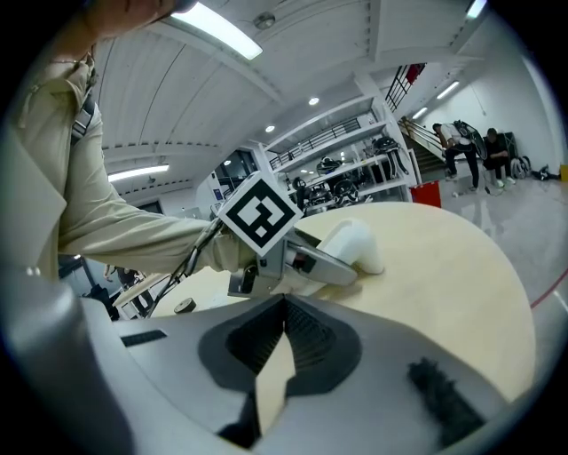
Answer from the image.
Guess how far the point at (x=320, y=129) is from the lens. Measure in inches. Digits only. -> 75.8
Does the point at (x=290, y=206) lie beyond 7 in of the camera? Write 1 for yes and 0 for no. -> 0
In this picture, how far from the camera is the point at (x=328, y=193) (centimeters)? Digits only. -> 203.2
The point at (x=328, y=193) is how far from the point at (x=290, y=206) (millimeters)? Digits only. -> 2076
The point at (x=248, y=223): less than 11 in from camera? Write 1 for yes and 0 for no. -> 1
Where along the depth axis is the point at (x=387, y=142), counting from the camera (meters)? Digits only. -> 1.285
